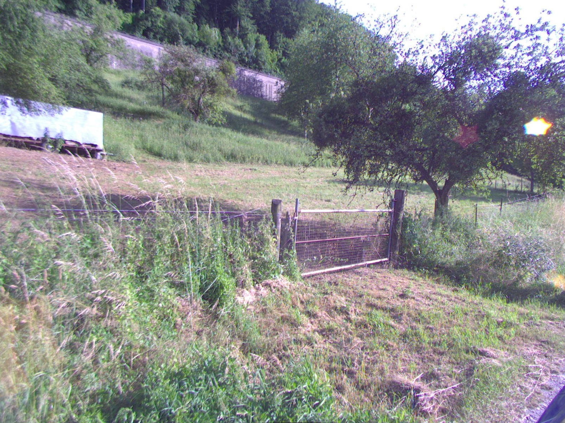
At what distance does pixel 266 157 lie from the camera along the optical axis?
30.2 meters

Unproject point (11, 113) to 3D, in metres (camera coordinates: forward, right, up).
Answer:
(17.66, -13.15, 4.61)

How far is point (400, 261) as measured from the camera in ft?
26.5

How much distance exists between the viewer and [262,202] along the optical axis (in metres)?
15.5

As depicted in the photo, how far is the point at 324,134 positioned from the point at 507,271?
6.53m

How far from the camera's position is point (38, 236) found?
6.80 meters

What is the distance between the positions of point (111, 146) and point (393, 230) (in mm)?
19049

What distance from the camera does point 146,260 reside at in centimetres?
435

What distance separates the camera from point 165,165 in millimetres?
22296

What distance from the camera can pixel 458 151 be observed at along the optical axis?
359 inches

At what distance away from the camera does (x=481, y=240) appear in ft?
30.0

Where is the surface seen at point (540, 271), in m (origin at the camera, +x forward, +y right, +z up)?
(7.37, 5.62, -1.27)

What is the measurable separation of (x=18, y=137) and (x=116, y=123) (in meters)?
9.70

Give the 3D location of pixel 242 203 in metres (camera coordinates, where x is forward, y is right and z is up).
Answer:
(14.75, -1.67, 0.34)

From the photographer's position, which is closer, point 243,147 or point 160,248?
point 160,248

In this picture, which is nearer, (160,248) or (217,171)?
(160,248)

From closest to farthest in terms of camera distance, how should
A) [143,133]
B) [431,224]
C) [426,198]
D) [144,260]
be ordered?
[144,260] < [431,224] < [426,198] < [143,133]

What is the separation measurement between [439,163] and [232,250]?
31.6 ft

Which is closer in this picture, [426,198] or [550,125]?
[550,125]

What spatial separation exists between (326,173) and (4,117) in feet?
65.9

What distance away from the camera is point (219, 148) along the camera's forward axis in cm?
2824

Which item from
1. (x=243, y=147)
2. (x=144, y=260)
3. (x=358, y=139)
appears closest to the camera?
(x=144, y=260)

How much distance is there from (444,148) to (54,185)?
42.8 ft
